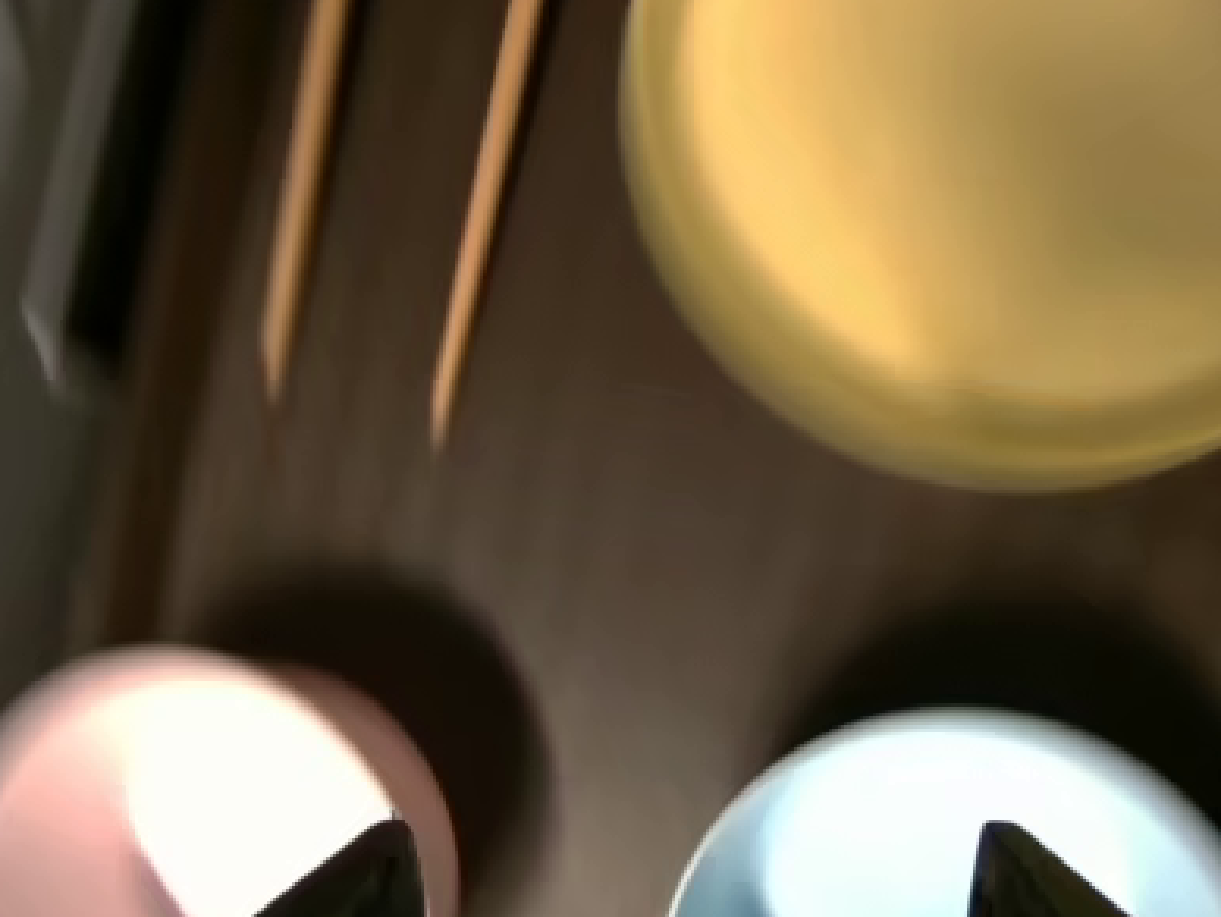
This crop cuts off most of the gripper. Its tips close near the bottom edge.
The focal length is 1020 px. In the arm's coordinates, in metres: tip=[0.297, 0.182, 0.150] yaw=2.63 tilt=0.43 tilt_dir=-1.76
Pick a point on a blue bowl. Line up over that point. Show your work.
Blue bowl: pixel (914, 893)
Spot straight below the gripper: (779, 668)
Offset right in the picture: about 0.033 m
Offset up in the picture: about -0.053 m
Picture right, in the arm's axes = (cos(yaw), sin(yaw)) = (cos(2.63), sin(2.63)) = (-0.872, 0.490)
Picture up, in the arm's axes = (-sin(yaw), cos(yaw)) = (-0.490, -0.872)
Move = offset right * picture right + offset up * picture up = 0.033 * (-0.872, 0.490) + (-0.053) * (-0.490, -0.872) = (-0.003, 0.062) m
Goal = tip + move = (0.297, 0.182) + (-0.003, 0.062) = (0.294, 0.244) m
Length of the move = sqrt((-0.003)^2 + 0.062^2) = 0.062 m
Lined up already (within 0.02 m)? 0.062 >= 0.02, so no
